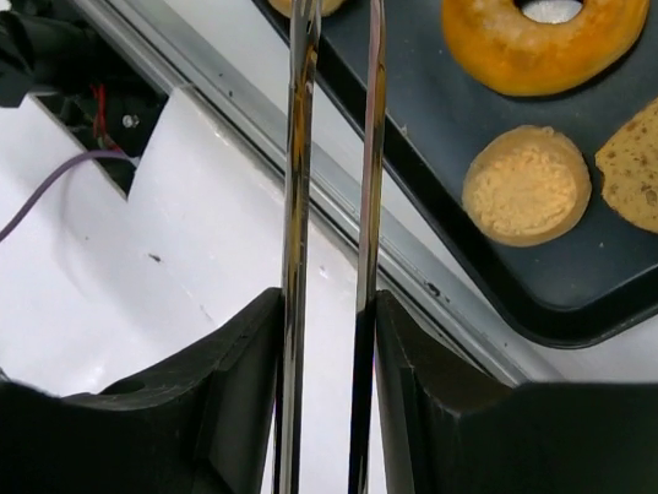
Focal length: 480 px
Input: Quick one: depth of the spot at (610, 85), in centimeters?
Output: The spot at (610, 85) appears at a camera distance of 24.6 cm.
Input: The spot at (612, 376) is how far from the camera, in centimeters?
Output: In camera coordinates, the spot at (612, 376) has a depth of 28.5 cm.
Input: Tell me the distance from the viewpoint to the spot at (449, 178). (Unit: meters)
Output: From the viewpoint of this photo, the spot at (449, 178) is 0.303 m away.
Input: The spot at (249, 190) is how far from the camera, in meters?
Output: The spot at (249, 190) is at a depth of 0.377 m.
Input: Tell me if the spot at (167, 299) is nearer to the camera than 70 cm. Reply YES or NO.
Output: YES.
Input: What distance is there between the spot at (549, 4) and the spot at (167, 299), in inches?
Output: The Euclidean distance from the spot at (549, 4) to the spot at (167, 299) measures 15.3 in.
